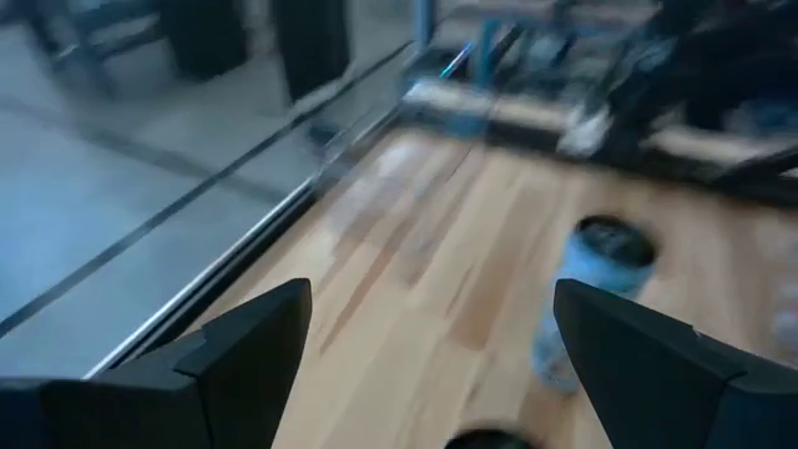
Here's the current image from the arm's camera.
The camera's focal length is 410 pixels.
> How far ahead of your fingertips is the pale blue-white can at column 601, row 270, counting only the way the gripper faces? (Unit: cm) Tell me briefly.
Approximately 13.8 cm.
> how far is the pale blue-white can at column 601, row 270 off the gripper centerline, left or right? (Unit: cm) Tell me briefly.
Something like 11.8 cm to the right.
